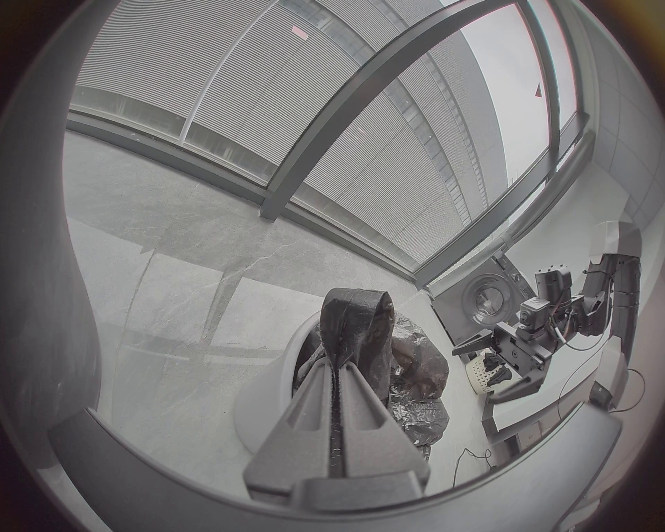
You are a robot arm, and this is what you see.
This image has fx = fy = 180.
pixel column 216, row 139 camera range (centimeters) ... 50.3
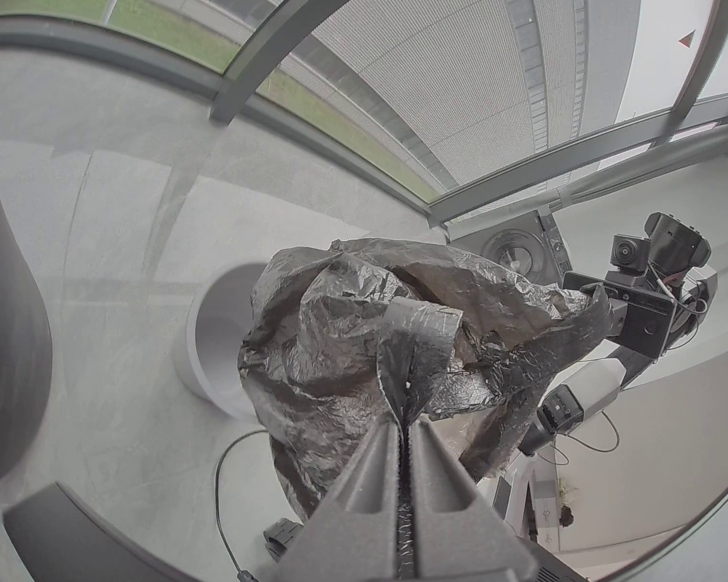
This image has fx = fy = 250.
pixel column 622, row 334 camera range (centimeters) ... 13.3
